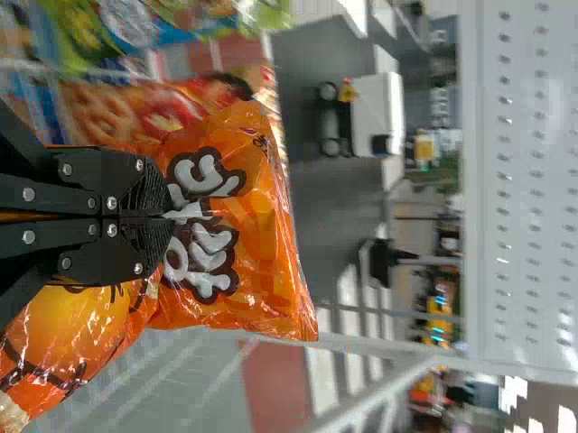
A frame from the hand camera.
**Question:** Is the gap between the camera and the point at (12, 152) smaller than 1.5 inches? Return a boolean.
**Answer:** false

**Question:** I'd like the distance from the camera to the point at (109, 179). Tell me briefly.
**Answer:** I'd say 5.0 inches.

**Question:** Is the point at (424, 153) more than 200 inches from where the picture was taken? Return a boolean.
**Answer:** true

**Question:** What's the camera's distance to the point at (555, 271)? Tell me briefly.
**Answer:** 12.3 inches.

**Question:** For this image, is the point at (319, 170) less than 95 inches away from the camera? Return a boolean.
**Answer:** false

